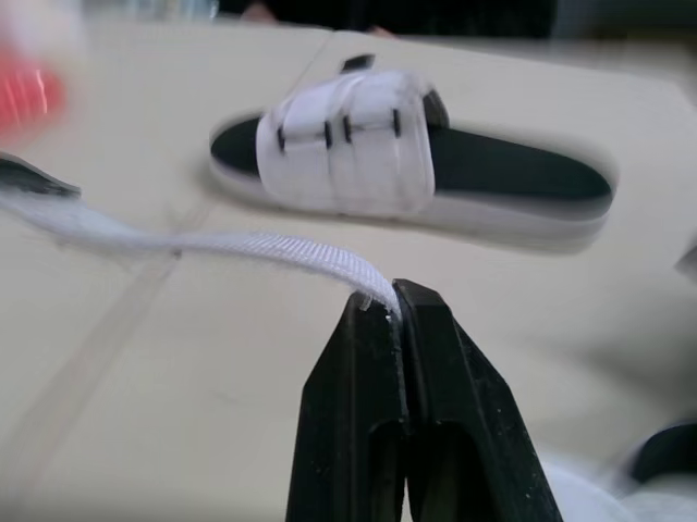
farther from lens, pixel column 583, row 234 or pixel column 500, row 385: pixel column 583, row 234
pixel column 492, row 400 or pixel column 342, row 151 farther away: pixel column 342, row 151
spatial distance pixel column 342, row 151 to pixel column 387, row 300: 0.187 meters
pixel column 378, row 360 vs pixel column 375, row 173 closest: pixel column 378, row 360
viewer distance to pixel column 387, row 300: 0.079 meters
